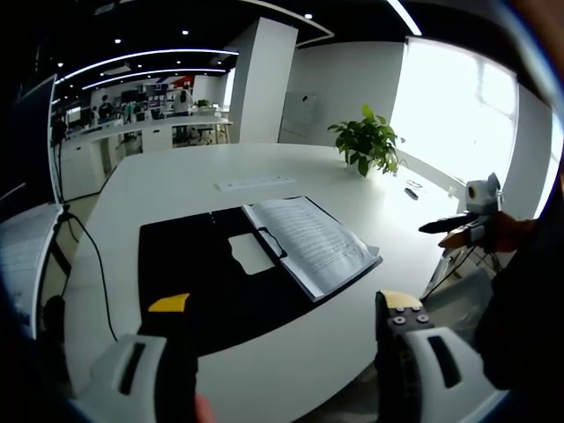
depth at the spot at pixel (291,79):
125.6 inches
foreground pick, the folder at (220,282) vs the spot at pixel (414,196):
the folder at (220,282)
camera distance the spot at pixel (402,276) minus the spot at pixel (341,354):
5.8 inches
Euclidean distance the folder at (220,282) to the spot at pixel (341,354):
8.8 inches
